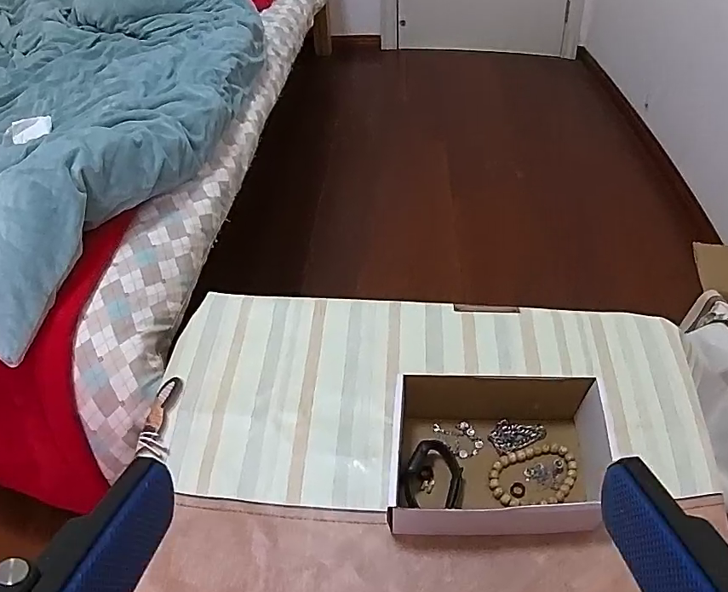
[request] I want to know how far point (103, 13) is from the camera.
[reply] About 1.1 metres from the camera.
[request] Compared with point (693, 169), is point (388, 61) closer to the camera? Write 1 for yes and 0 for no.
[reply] 0
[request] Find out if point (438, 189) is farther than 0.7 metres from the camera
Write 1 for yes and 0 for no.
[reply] 1
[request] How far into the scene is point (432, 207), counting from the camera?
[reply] Point (432, 207) sits about 1.4 metres away.
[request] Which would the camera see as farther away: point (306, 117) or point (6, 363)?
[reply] Point (306, 117) is more distant.
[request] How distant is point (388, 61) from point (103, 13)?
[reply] 1.3 metres
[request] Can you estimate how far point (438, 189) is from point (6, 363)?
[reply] approx 1.2 metres
